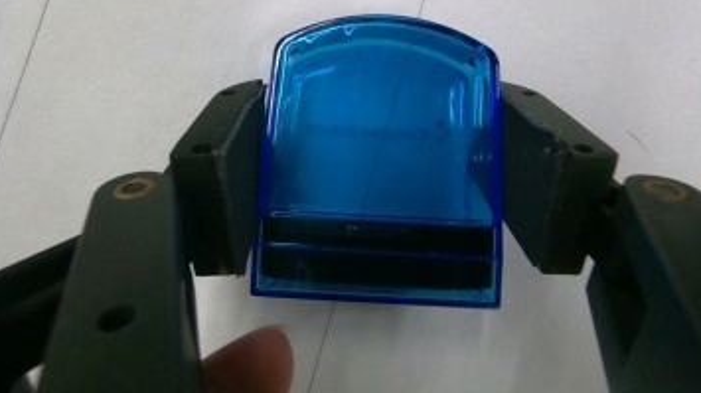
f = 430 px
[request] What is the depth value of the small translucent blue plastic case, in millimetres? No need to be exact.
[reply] Maybe 84mm.
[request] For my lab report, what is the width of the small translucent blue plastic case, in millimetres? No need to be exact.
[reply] 48mm or so.
